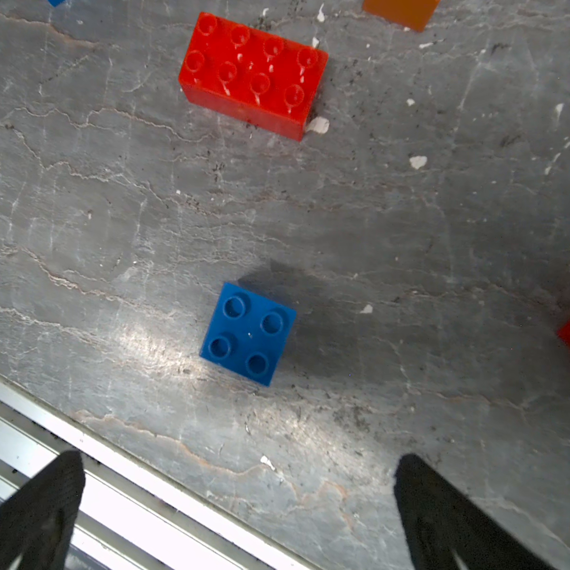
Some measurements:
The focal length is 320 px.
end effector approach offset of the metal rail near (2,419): 0.07m.
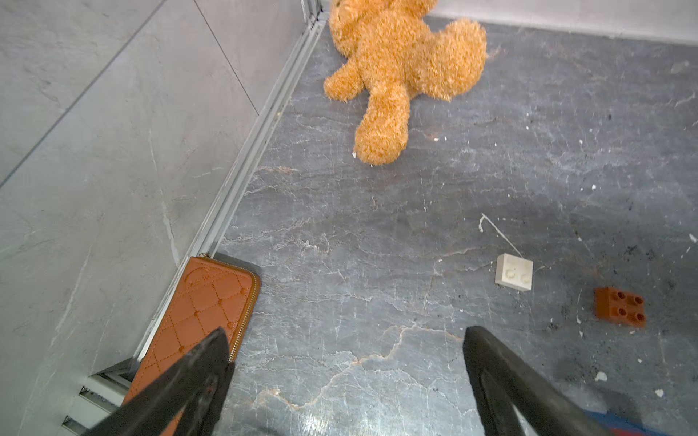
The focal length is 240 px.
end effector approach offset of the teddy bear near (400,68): 0.33m.
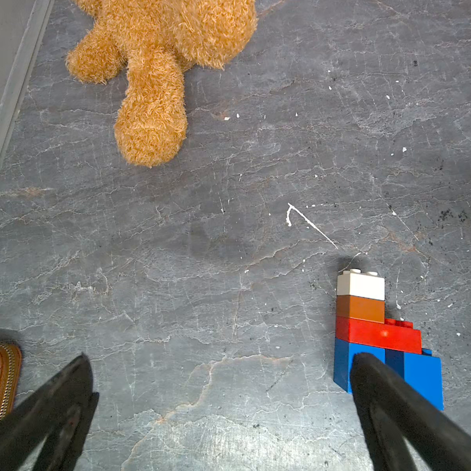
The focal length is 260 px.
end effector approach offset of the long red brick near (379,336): 0.10m.
